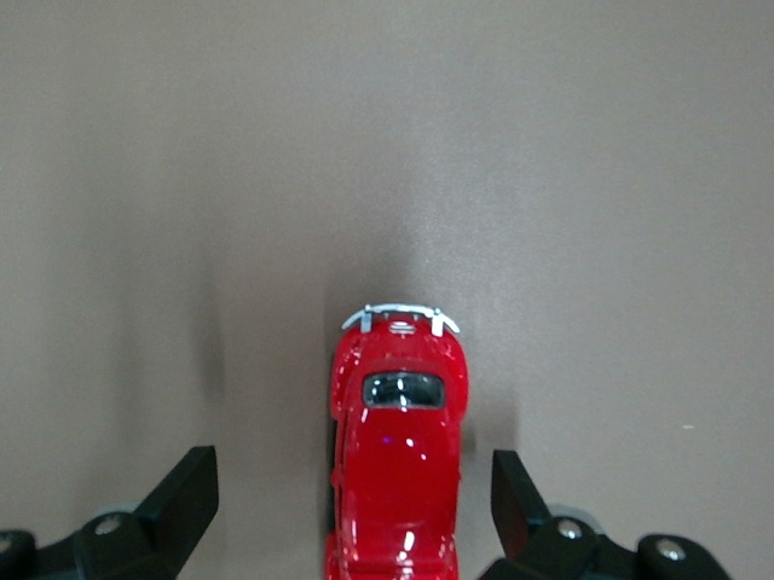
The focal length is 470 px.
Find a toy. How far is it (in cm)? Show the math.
Position in the image: (399, 375)
Edges: (335, 441), (460, 445)
Size in pixels = √((460 - 335)² + (445 - 441)²) = 125 px
Physical size ≈ 3.8 cm
Distance = focal length × physical size / size in pixels = 470 × 3.8 / 125 = 14.3 cm
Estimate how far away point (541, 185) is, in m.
0.168
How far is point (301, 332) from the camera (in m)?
0.164
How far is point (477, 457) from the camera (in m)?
0.169
